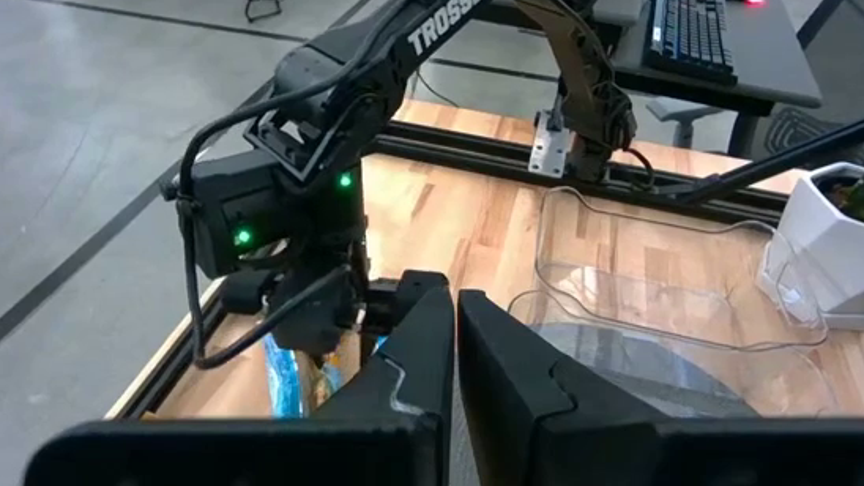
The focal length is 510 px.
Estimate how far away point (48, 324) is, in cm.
155.7
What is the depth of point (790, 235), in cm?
56.8
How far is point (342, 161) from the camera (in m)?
0.332
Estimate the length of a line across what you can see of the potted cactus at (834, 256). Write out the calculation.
Actual span ~ 18.1 cm
Edge pixels: (834, 164), (834, 327)
Span in pixels = 327 - 164 = 163 px
